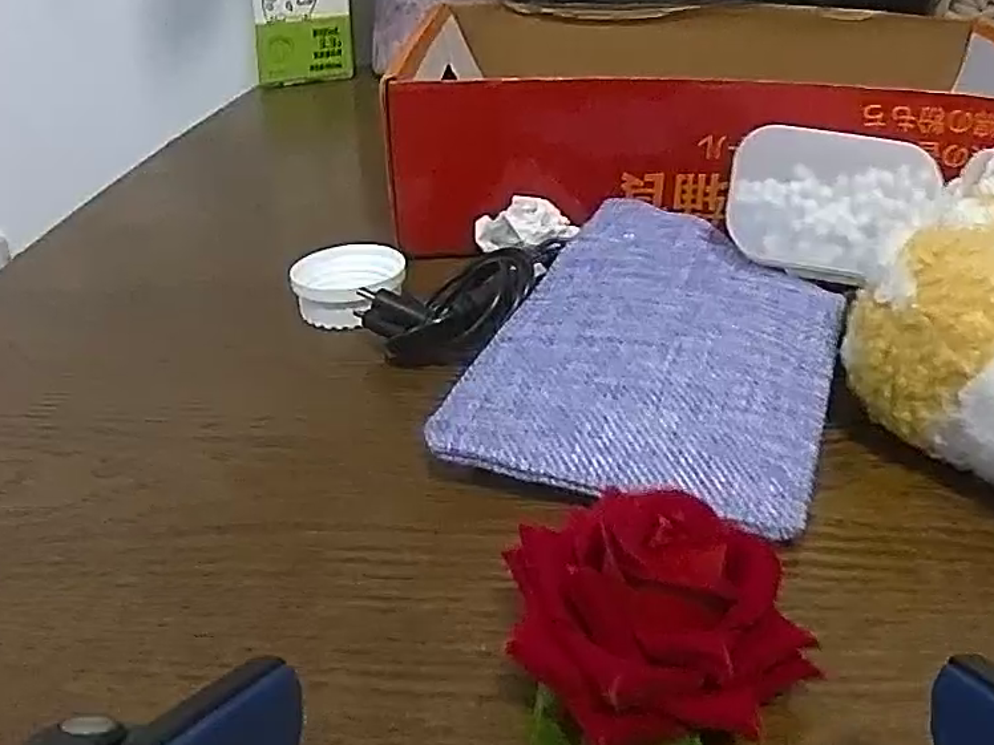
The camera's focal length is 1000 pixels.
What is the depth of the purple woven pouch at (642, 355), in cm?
28.0
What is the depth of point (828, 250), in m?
0.282
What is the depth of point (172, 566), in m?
0.224
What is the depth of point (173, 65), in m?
0.777
